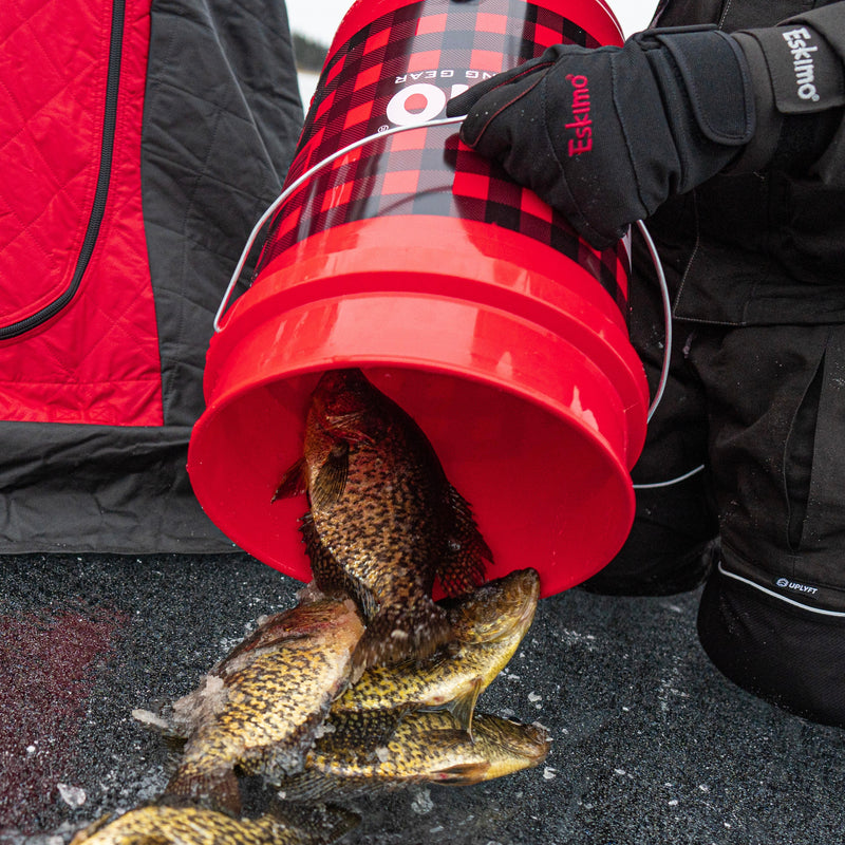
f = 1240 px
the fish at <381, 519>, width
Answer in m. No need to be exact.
0.11 metres

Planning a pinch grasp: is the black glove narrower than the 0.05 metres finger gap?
Nope

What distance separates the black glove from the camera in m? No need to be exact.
0.79 metres

